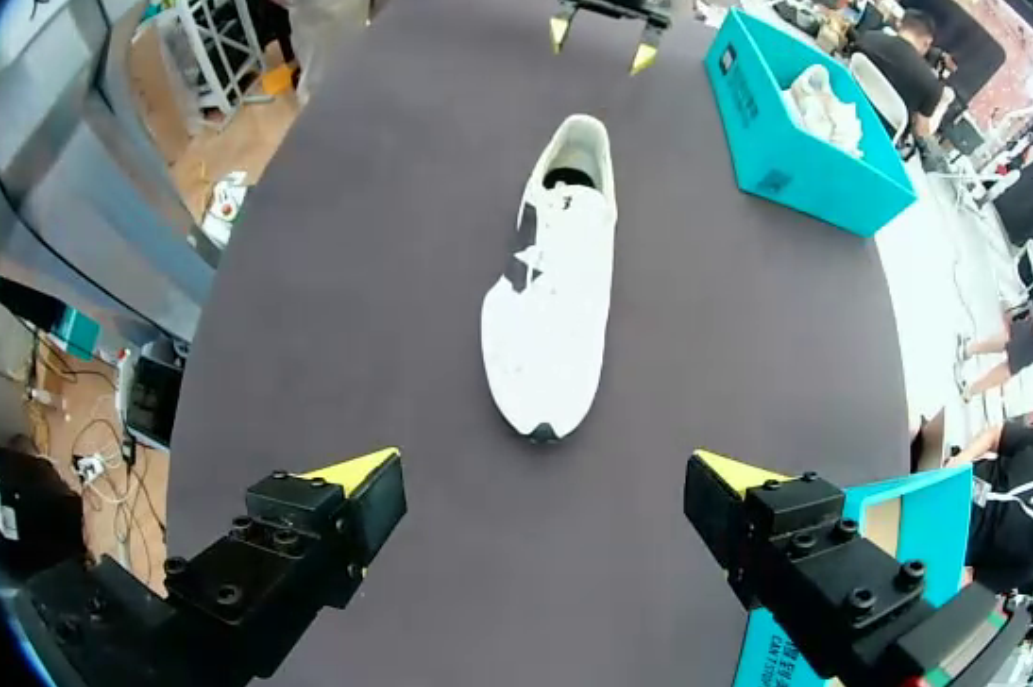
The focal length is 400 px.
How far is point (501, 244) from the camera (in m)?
0.41
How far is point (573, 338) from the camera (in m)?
0.31
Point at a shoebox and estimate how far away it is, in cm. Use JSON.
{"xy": [790, 168], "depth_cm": 43.7}
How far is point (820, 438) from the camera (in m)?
0.38
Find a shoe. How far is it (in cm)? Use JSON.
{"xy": [546, 306], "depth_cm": 31.7}
